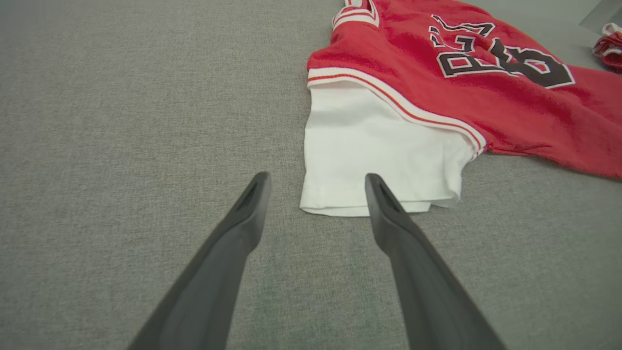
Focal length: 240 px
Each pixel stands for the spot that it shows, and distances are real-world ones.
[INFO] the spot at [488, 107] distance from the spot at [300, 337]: 0.239 metres
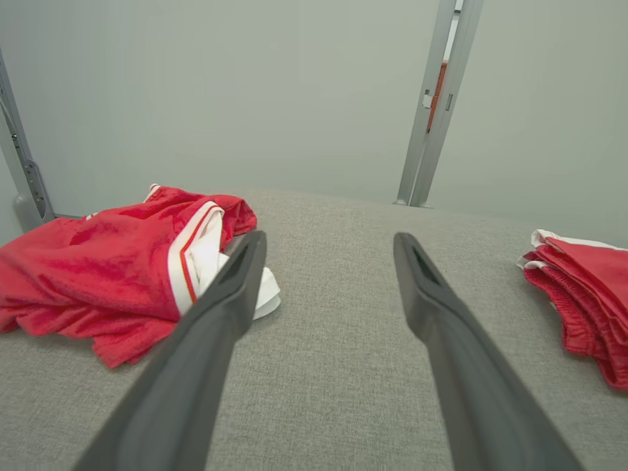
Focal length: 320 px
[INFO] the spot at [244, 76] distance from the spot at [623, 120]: 0.834 metres
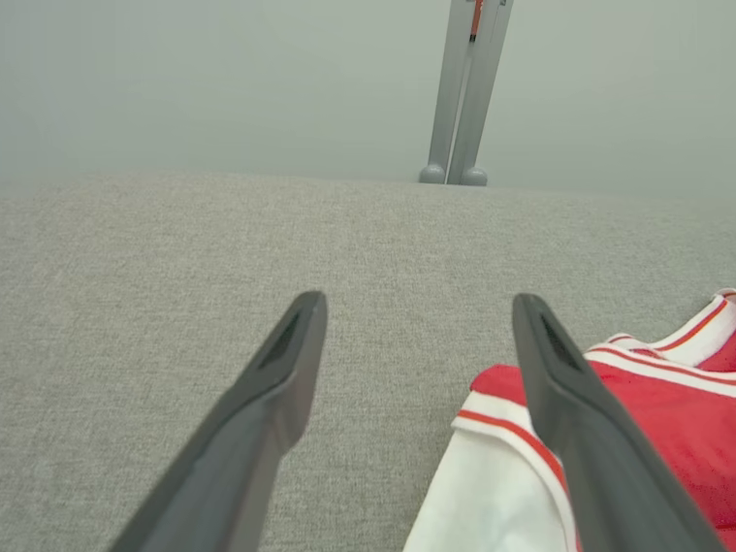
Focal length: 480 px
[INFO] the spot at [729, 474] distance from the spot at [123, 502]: 0.226 metres
